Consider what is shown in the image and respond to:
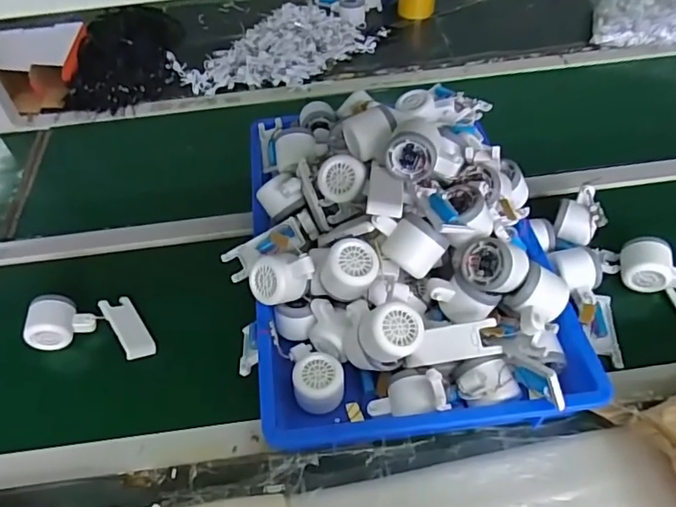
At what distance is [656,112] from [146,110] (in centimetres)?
107.2

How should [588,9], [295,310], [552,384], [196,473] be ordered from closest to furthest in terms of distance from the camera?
1. [552,384]
2. [196,473]
3. [295,310]
4. [588,9]

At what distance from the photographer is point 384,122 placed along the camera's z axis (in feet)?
2.07

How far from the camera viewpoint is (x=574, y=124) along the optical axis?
1149 millimetres

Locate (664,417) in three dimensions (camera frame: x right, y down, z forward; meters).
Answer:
(0.328, 0.165, 0.539)

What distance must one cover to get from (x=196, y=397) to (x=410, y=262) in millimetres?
413

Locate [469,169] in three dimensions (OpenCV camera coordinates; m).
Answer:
(0.161, -0.103, 0.644)

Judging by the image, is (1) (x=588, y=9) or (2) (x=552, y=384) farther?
(1) (x=588, y=9)

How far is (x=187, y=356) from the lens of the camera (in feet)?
2.54

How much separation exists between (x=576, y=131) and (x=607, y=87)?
103 mm

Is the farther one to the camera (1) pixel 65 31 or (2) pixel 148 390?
(1) pixel 65 31

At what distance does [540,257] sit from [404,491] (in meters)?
0.32

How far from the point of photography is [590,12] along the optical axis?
1.17 metres

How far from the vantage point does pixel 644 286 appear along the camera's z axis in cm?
70.1

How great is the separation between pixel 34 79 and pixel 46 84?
2.3 cm

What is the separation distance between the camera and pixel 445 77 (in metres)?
1.06

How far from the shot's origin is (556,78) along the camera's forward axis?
3.605 feet

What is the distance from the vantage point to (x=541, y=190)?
86.7cm

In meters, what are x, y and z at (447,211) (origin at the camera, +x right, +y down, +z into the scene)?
(0.117, -0.045, 0.564)

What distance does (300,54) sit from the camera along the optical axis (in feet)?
3.50

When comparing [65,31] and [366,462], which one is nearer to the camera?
[366,462]

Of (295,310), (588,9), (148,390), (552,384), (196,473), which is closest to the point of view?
(552,384)

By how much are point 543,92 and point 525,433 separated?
30.42 inches
